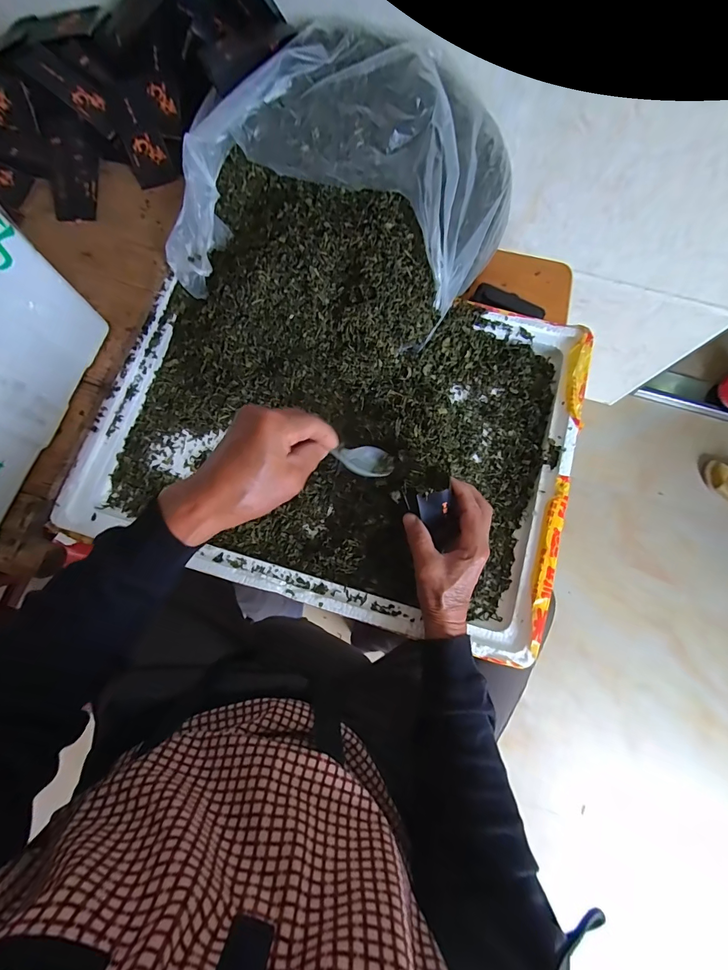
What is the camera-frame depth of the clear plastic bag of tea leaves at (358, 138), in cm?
49.3
